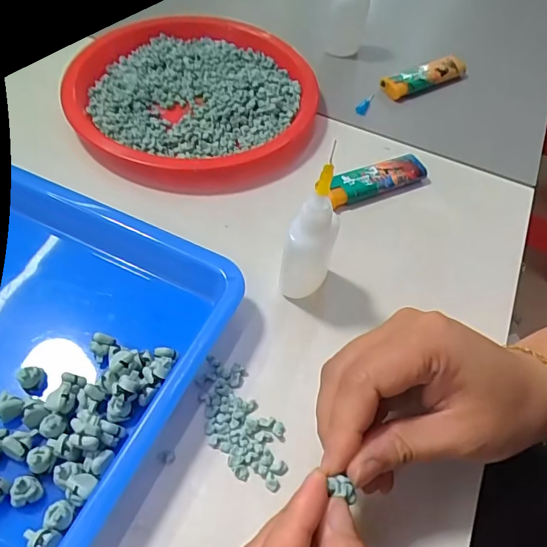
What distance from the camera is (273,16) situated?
0.890 meters

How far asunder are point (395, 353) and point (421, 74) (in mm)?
301

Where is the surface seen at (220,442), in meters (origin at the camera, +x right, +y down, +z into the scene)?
(-0.025, 0.080, 0.230)

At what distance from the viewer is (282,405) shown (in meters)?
0.246

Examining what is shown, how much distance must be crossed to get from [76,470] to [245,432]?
0.075 metres

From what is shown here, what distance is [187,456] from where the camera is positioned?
0.748ft

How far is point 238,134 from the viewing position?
0.353 m

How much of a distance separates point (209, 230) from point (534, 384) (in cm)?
19.9

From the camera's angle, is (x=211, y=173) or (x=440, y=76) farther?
(x=440, y=76)

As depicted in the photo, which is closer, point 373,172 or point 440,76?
point 373,172

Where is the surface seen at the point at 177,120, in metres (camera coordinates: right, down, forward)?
(-0.070, -0.111, 0.354)

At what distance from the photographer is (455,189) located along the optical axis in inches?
13.93

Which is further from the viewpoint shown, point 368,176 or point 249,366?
point 368,176

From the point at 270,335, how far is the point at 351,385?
8.8cm

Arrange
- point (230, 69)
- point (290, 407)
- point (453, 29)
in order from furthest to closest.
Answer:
point (453, 29) → point (230, 69) → point (290, 407)

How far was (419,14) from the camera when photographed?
60.1 cm

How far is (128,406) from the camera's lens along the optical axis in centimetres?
22.9

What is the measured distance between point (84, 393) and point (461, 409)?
0.167m

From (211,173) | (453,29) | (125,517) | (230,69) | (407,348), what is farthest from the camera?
(453,29)

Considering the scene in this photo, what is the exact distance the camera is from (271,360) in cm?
26.0

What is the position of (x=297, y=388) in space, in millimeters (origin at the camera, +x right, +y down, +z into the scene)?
(12, 60, 254)

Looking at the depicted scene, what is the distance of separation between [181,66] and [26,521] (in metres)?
0.324

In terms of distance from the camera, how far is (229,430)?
0.233 m
